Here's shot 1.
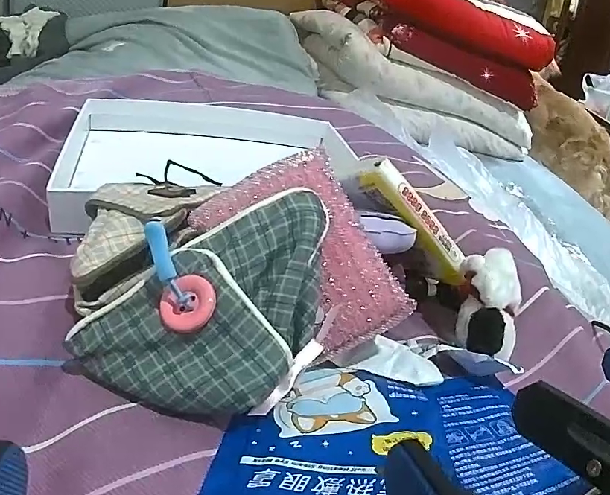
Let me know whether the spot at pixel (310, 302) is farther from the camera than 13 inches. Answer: No.
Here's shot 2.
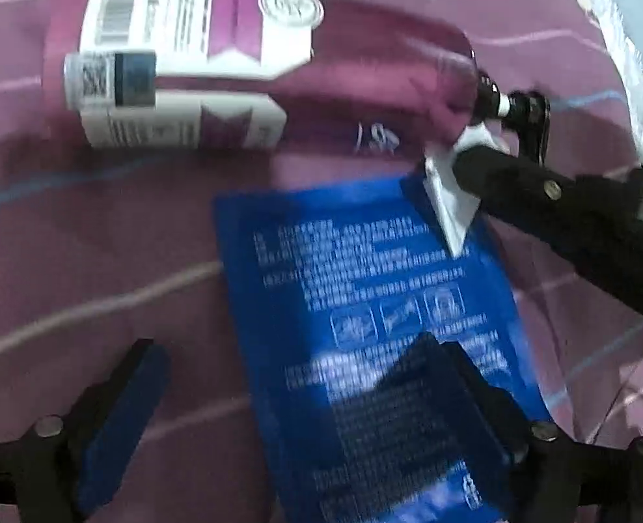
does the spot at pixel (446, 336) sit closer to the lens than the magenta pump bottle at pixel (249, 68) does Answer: No.
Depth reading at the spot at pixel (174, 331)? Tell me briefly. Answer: 4 inches from the camera.
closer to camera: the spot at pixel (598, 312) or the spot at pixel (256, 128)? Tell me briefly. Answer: The spot at pixel (256, 128), it seems.
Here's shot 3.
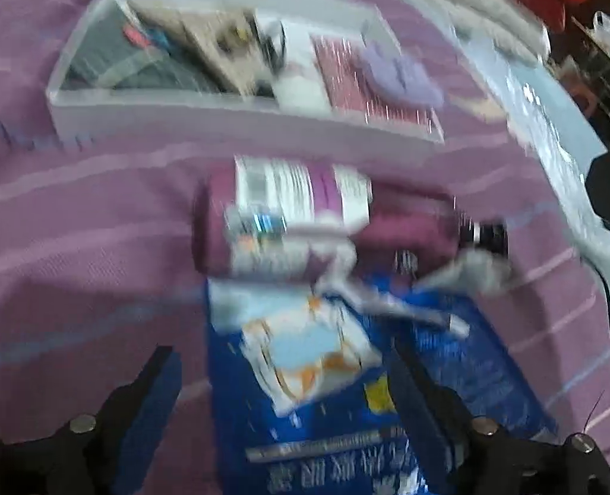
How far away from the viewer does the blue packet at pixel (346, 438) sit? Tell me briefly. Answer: Looks like 5 inches.
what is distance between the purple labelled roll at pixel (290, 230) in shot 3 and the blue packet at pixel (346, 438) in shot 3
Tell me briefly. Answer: Looks like 4 inches.
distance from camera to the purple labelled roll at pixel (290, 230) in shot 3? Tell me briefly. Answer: I'd say 6 inches.
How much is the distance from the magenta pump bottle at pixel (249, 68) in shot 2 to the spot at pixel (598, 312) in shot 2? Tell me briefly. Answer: I'd say 8 inches.
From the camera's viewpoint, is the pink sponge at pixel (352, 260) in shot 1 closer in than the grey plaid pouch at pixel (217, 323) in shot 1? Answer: No.
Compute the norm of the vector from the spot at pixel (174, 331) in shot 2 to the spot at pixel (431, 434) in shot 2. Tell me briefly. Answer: My estimate is 3 inches.
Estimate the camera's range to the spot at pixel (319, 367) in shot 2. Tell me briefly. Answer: It's 4 inches away.
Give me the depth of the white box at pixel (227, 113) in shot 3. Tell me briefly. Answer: I'd say 8 inches.
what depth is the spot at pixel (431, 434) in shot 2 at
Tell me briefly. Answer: Around 4 inches.
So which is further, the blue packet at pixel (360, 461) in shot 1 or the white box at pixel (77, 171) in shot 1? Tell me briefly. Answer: The white box is deeper.
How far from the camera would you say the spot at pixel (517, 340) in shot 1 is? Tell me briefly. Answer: It's roughly 12 inches from the lens.
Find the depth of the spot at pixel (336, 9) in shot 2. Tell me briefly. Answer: Depth: 4 inches.
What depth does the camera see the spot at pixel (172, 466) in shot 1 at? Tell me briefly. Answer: I'd say 6 inches.
